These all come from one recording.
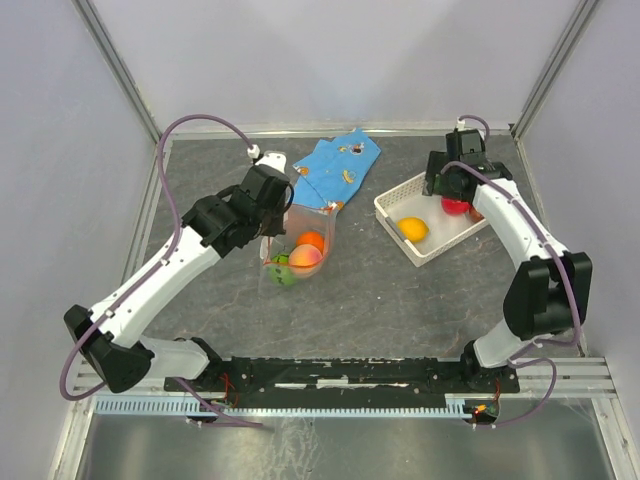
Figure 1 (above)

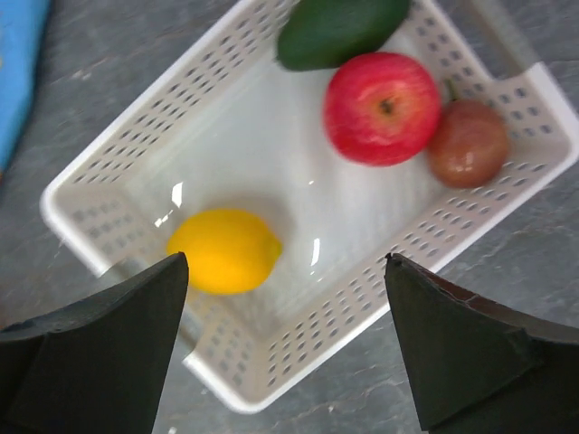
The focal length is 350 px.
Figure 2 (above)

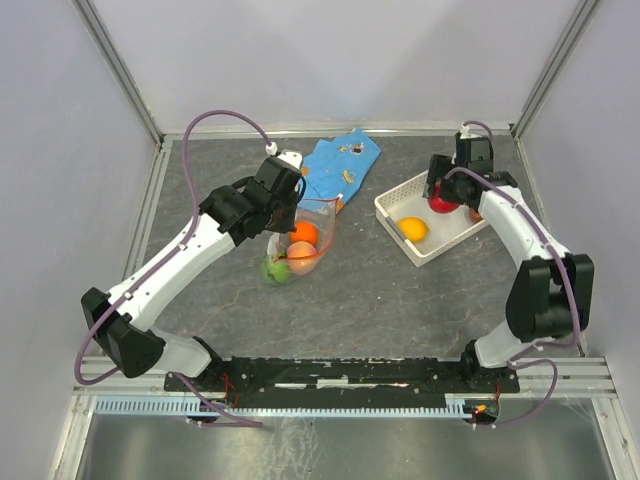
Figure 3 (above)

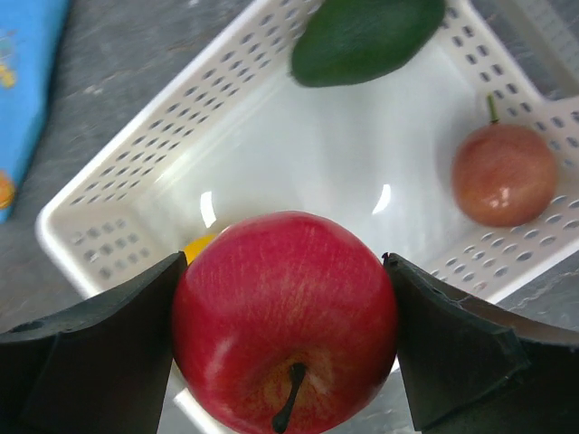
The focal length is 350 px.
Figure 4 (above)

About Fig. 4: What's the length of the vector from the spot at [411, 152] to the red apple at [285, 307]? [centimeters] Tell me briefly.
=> Around 20.2 cm, point to point.
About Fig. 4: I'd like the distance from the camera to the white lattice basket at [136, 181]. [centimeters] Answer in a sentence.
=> The depth is 26.8 cm.
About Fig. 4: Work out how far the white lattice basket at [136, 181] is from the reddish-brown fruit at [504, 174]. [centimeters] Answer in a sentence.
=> I'd say 25.0 cm.
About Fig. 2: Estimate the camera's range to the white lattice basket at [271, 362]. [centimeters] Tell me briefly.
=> 28.0 cm, roughly.
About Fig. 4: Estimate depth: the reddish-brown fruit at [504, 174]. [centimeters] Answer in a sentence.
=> That's 20.4 cm.
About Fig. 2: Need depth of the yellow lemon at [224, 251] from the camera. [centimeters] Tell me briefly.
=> Somewhere near 25.3 cm.
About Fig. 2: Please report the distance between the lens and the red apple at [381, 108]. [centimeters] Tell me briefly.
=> Maybe 22.4 cm.
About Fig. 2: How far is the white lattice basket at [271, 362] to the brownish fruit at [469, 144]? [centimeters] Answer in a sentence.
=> It's about 21.9 cm.
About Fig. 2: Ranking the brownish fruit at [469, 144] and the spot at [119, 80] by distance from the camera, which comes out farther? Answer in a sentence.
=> The farther one is the spot at [119, 80].
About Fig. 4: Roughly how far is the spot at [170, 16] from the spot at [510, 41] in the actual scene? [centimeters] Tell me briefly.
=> Somewhere around 25.0 cm.
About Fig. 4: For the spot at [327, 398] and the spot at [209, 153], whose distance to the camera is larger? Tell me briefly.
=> The spot at [209, 153], by depth.
